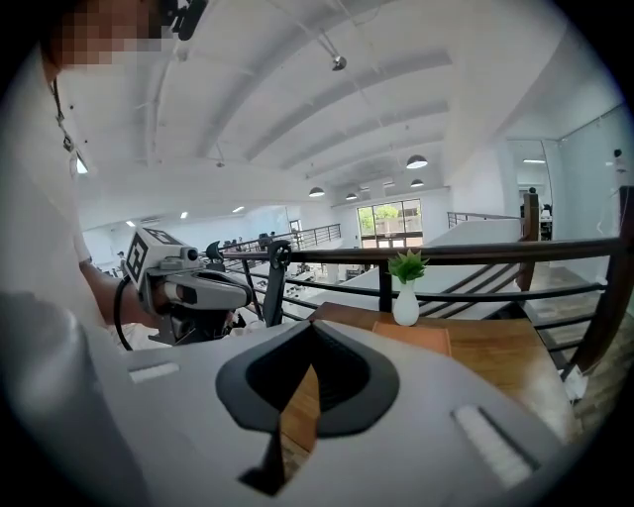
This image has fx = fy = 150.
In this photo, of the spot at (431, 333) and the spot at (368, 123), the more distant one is the spot at (368, 123).
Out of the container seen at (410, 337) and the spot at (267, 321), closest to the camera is the container seen at (410, 337).
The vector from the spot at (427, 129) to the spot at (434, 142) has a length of 0.63 m.
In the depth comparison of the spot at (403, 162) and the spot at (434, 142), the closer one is the spot at (434, 142).
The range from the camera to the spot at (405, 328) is 0.43 m.
